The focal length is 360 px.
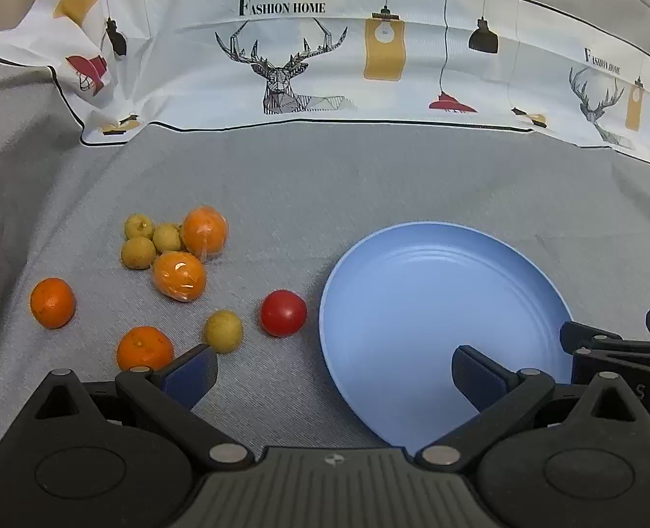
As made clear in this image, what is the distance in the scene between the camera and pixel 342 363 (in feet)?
0.73

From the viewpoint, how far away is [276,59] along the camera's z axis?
467 mm

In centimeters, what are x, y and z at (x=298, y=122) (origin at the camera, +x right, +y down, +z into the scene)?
(-3.4, -17.4, 42.3)

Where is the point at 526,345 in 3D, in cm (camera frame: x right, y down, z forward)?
(15.5, 6.4, 24.4)

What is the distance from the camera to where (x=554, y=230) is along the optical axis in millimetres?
335

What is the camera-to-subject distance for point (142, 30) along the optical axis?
15.65 inches

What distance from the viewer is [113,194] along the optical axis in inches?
12.55

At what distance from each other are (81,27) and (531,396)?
54.1cm

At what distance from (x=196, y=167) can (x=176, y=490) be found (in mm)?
357

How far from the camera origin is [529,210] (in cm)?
35.2

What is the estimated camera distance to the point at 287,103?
0.46 meters

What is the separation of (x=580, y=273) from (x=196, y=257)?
359 mm

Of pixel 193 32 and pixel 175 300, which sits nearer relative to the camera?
pixel 175 300

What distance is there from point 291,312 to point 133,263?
0.14 meters

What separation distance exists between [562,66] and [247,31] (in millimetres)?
558

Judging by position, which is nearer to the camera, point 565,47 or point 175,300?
point 175,300

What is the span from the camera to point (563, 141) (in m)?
0.46

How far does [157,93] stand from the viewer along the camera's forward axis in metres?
0.46

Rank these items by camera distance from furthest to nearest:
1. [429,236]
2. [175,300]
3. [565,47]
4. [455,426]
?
[565,47]
[429,236]
[175,300]
[455,426]

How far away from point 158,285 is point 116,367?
68mm

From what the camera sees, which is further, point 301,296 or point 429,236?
point 429,236

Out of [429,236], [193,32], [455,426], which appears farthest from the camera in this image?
[193,32]

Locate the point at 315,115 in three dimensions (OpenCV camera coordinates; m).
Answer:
(-0.013, -0.189, 0.435)
